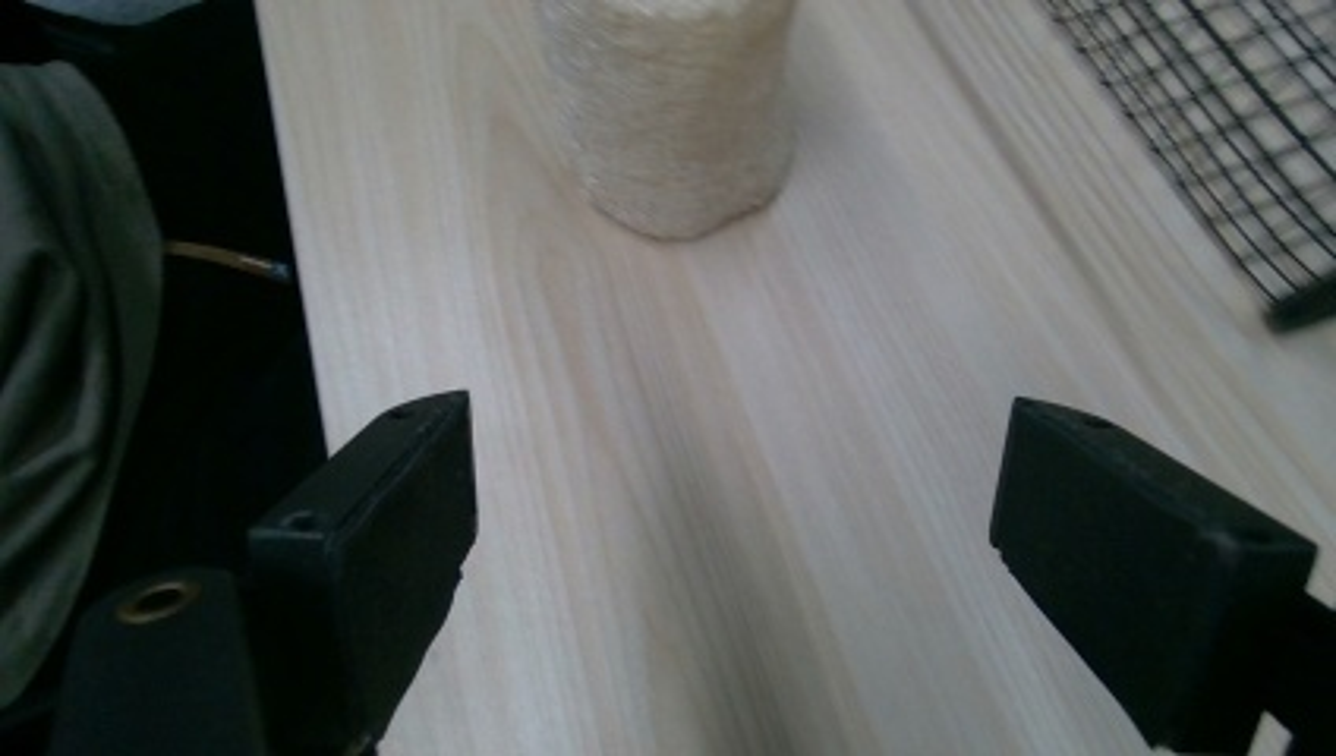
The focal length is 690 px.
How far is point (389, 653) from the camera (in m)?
0.072
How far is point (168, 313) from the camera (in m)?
0.301
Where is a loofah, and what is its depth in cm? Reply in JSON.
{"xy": [666, 64], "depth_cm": 13.8}
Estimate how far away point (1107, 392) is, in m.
0.174
